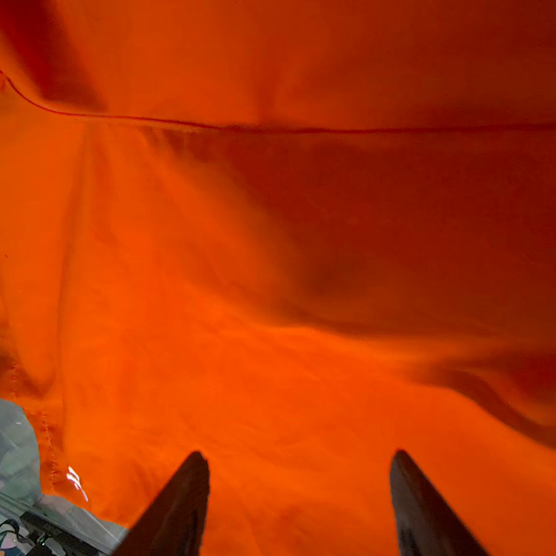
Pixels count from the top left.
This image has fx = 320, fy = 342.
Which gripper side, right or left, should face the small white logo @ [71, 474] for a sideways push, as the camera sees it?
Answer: left
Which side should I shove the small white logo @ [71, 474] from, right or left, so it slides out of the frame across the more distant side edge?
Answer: left
